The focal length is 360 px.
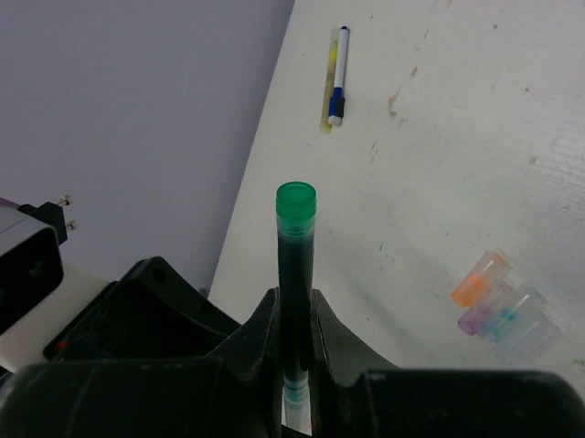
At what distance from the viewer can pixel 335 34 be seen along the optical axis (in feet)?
1.360

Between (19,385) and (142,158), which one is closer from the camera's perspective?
(19,385)

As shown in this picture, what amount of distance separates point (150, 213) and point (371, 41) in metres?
0.463

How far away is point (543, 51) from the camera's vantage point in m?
0.211

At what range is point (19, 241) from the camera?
14.3cm

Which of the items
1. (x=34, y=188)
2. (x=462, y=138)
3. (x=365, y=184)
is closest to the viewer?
(x=462, y=138)

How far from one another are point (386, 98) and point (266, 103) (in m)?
0.284

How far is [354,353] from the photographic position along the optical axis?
78 mm

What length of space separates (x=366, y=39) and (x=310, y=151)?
0.442 ft

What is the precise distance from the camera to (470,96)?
25.1 cm

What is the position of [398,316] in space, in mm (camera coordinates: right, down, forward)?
(78, 73, 286)

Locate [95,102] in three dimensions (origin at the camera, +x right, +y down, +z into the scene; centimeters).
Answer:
(-29.7, -17.8, 51.7)

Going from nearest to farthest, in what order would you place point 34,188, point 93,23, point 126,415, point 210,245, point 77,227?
point 126,415, point 93,23, point 34,188, point 77,227, point 210,245

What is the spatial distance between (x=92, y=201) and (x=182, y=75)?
25.0cm

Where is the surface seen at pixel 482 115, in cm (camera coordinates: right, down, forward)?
(12.4, -7.4, 24.2)

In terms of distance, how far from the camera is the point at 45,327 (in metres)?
0.164

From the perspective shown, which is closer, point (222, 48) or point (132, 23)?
point (132, 23)

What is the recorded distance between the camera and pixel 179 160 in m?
0.607

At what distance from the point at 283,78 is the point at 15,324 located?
459 millimetres

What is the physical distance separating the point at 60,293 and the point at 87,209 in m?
0.476

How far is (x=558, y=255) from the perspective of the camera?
19.3 cm

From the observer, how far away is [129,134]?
557mm

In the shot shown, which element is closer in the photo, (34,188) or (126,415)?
(126,415)
